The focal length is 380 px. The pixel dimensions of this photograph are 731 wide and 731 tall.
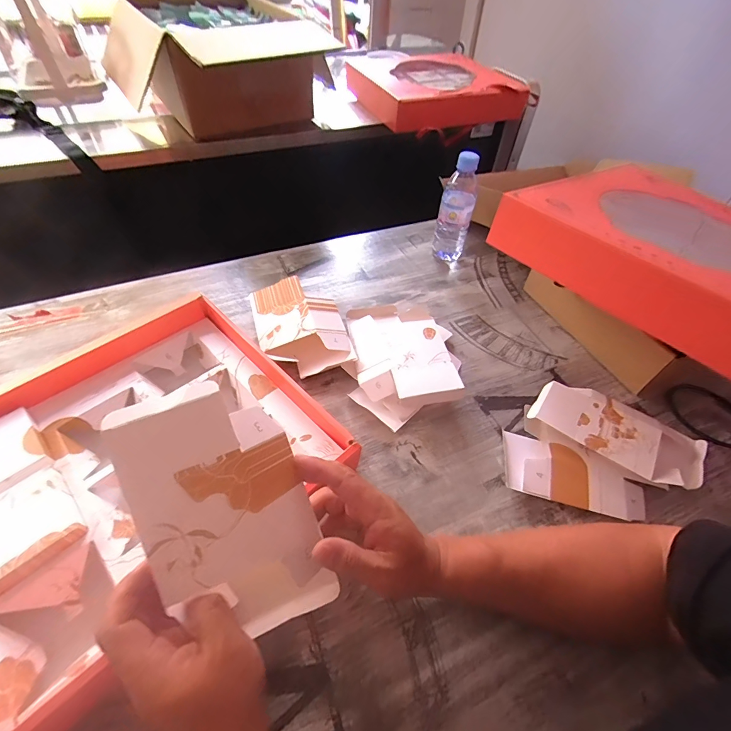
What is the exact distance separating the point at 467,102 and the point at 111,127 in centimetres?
94.0

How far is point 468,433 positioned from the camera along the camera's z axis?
49.3 cm

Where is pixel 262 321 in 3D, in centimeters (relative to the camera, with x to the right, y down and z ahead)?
(-15.8, -6.8, 58.0)

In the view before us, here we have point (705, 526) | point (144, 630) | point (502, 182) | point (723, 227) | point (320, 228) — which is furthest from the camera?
point (320, 228)

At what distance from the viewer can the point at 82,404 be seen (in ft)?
1.489

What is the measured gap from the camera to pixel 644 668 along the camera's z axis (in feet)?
1.125

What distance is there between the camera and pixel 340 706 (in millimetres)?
322

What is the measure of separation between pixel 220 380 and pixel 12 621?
11.21 inches

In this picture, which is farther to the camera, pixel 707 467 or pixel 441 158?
pixel 441 158

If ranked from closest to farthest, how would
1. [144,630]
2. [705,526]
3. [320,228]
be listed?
[144,630], [705,526], [320,228]

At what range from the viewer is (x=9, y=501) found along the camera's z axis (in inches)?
14.35

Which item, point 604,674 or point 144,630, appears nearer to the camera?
point 144,630

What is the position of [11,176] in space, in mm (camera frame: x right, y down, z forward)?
(-698, -373, 747)

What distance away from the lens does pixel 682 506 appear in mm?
447

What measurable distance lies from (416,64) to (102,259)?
103.6 centimetres

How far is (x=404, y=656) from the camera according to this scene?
34.3 centimetres

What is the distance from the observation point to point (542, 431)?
1.536 feet

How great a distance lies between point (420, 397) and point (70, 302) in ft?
1.948

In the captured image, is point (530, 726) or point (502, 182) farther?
point (502, 182)

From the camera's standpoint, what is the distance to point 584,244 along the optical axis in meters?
0.431

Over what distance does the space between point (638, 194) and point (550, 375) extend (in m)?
0.319

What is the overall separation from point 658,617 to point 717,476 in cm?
22.9

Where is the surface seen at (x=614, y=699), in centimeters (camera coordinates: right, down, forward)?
(22.0, 29.5, 33.4)
